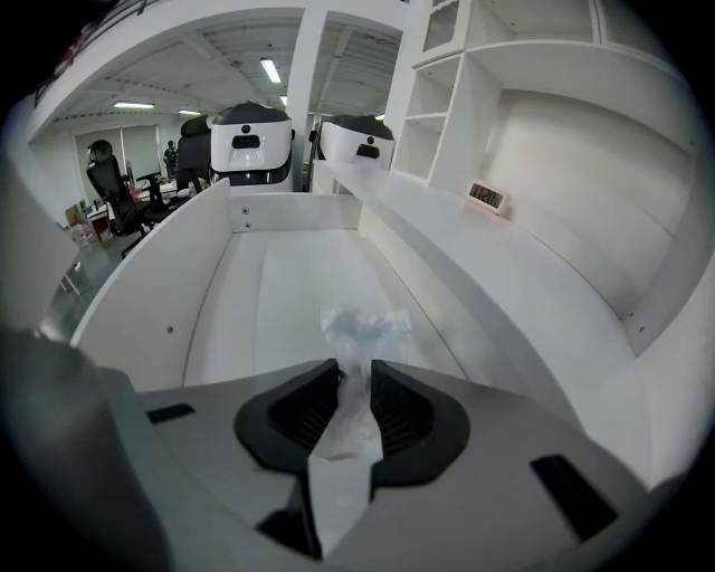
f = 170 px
Question: In terms of distance to the camera, which is greater: the open white desk drawer seen at (268, 279) or the small clock seen at (485, 197)?
Answer: the small clock

Question: Of the point at (396, 134) and the point at (382, 242), is the latter farther from the camera? Write 1 for yes and 0 for no.
Answer: 0

Question: I'd like to know the distance between the point at (396, 134) and the point at (349, 228). Measure in centimetres.
Answer: 141.0 centimetres

Question: The point at (412, 186) — depth, in centimetres?
Answer: 37.1 centimetres

Question: Is the point at (213, 202) or is the point at (349, 228) the farther one from the camera?
Answer: the point at (349, 228)

